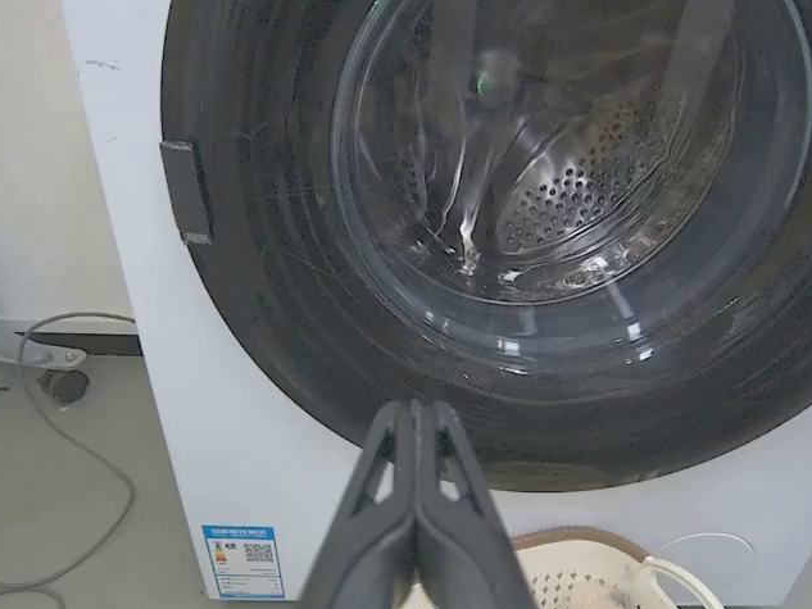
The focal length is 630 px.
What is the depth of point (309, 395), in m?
0.48
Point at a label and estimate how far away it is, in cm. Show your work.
Pixel: (243, 560)
Opposite edges: (209, 562), (279, 562)
Apparent size = 279 - 209 = 70 px
Physical size ≈ 7.1 cm
Distance = focal length · physical size / apparent size = 630 · 7.1 / 70 = 63.9 cm
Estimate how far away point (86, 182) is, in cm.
95.9
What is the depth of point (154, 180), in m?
0.41
